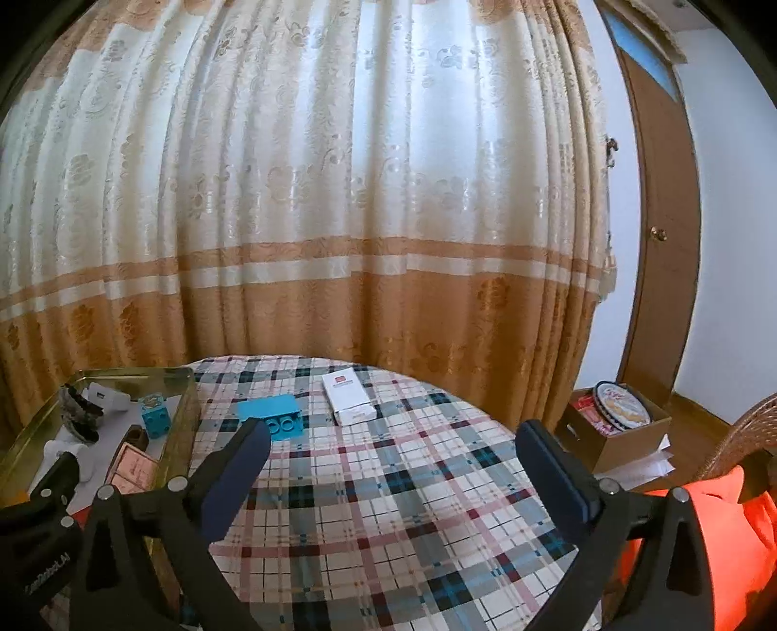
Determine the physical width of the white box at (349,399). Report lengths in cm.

In reality, the white box at (349,399) is 4.0 centimeters wide.

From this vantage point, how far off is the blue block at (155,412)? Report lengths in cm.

The blue block at (155,412) is at a depth of 22.5 centimeters.

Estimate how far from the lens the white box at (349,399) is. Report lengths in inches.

Measured from the camera, the white box at (349,399) is 12.3 inches away.

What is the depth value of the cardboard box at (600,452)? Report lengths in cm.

Along the camera's viewing axis, the cardboard box at (600,452) is 61.0 centimeters out.

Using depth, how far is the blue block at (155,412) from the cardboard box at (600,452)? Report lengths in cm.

The blue block at (155,412) and the cardboard box at (600,452) are 91.9 centimeters apart.

